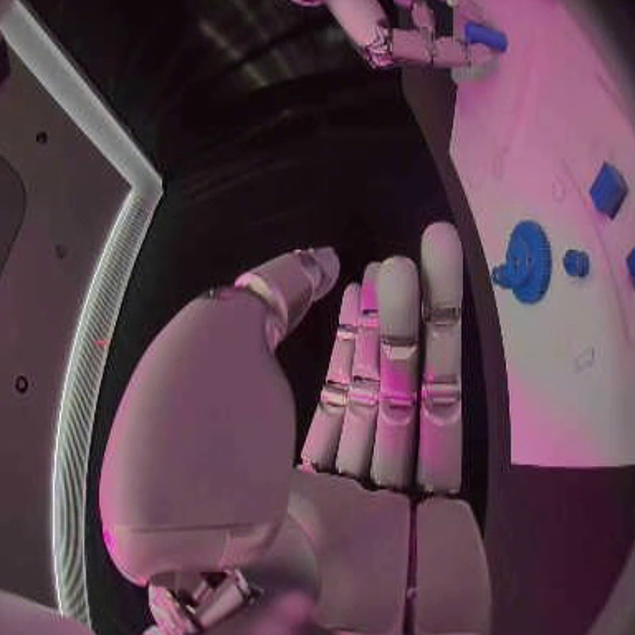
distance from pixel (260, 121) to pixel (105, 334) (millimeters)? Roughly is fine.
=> 1544 mm.
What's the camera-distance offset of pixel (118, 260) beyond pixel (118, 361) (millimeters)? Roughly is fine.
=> 168 mm.
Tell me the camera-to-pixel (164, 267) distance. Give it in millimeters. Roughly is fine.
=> 1069 mm.
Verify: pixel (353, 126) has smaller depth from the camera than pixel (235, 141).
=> Yes.
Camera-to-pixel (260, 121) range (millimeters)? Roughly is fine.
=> 1072 mm.
